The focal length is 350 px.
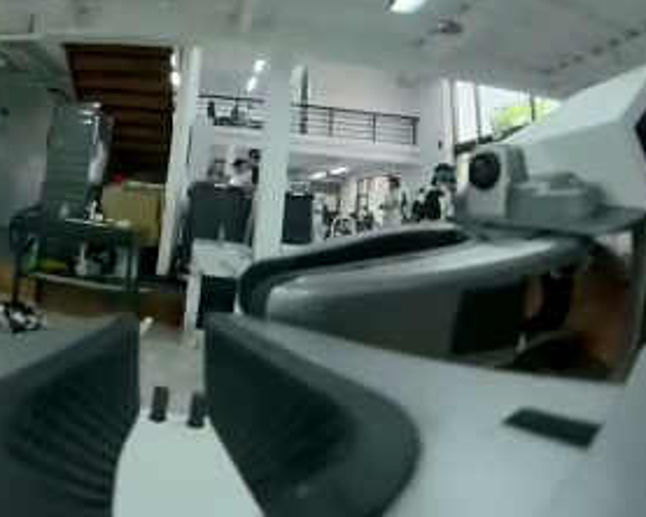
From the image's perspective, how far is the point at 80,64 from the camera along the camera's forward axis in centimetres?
270.2

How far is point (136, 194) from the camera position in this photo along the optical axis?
2646 mm

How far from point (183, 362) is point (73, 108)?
8.284ft

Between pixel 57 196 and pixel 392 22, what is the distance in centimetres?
357.5

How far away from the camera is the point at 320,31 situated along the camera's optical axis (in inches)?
116.34

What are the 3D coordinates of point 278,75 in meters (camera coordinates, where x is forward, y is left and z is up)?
(2.886, 0.309, 1.613)

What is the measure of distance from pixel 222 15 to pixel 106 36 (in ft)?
3.712

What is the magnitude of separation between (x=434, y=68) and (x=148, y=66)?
120.77 inches

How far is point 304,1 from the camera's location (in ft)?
7.995

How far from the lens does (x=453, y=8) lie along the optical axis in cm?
261.5

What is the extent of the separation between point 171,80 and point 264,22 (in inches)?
51.04

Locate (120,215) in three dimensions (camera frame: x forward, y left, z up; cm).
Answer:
(261.0, 166.3, 29.1)

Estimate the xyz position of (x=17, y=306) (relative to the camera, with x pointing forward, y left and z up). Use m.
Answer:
(1.904, 2.033, -0.503)

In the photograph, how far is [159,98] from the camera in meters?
3.448

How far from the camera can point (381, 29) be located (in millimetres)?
2982

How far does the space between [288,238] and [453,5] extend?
252.5 cm

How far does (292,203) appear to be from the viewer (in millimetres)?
3431

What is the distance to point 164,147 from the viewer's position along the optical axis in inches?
161.12
